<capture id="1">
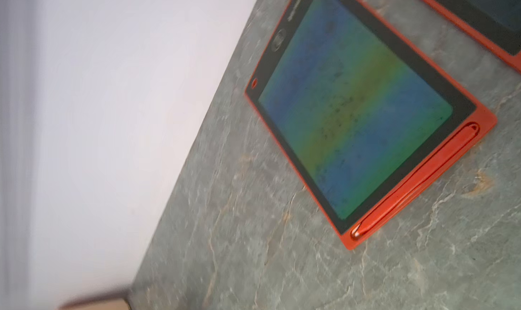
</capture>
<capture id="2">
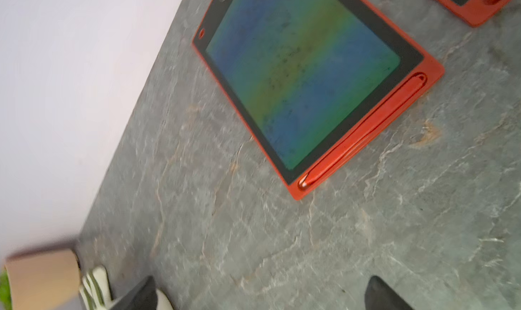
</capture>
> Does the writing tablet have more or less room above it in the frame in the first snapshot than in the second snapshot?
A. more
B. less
A.
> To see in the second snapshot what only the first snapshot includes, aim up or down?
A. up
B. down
A.
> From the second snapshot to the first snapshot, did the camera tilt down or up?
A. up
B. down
A.
